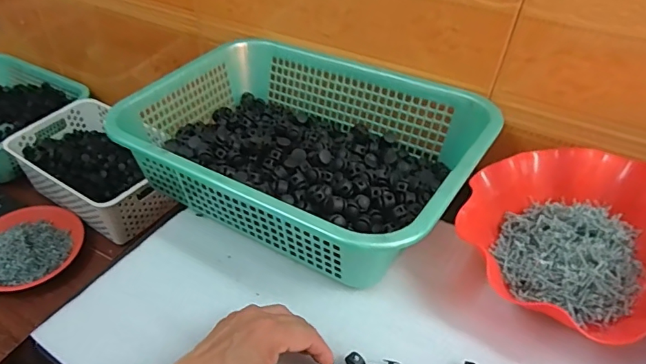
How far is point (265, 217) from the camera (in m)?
0.515
